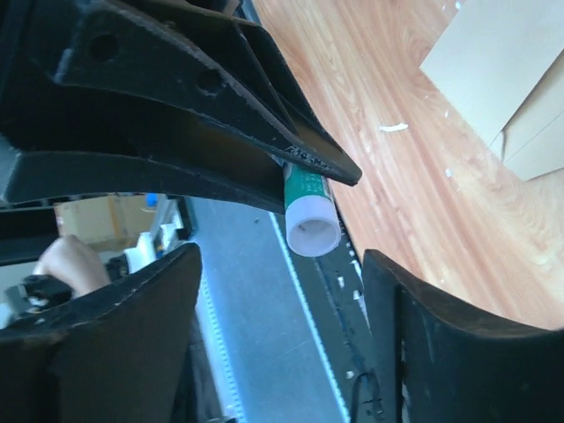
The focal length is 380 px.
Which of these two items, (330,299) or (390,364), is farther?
(330,299)

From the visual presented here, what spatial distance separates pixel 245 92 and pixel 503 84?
0.21m

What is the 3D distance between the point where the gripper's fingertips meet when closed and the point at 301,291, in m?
0.36

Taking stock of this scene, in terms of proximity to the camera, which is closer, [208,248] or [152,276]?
[152,276]

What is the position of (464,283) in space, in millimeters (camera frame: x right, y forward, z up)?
(146, 296, -57)

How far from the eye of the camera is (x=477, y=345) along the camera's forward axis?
52mm

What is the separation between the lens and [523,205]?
0.826 feet

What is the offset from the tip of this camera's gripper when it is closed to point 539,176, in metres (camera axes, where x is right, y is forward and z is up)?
(0.171, 0.092, 0.040)

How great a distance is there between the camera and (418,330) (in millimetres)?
77

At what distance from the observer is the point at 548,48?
0.23 meters

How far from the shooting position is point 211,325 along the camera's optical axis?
0.82 metres

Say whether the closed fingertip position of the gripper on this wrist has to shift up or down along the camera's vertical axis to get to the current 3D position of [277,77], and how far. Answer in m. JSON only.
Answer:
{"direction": "up", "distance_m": 0.075}

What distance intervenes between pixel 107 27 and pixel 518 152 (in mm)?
259

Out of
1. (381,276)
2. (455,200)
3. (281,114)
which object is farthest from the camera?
(455,200)

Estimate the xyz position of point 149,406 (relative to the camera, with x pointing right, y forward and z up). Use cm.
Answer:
(-3.4, 9.8, -5.0)

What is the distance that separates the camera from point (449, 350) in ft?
0.20

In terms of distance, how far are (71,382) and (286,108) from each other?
12.3cm

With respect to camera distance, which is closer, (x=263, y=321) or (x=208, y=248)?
(x=263, y=321)

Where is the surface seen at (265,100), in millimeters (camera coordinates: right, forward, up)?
(-6, 146, 43)

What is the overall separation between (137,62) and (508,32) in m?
0.25

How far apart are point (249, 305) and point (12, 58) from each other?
0.59 m

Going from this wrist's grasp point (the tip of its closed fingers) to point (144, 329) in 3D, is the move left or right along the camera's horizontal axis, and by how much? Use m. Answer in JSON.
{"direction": "left", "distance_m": 0.033}

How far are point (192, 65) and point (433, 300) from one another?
88 mm

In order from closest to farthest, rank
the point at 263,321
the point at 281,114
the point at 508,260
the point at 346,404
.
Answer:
the point at 281,114 < the point at 508,260 < the point at 346,404 < the point at 263,321

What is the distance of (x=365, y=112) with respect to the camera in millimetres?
371

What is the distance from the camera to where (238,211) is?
0.64 m

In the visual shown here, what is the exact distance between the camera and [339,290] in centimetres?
43.4
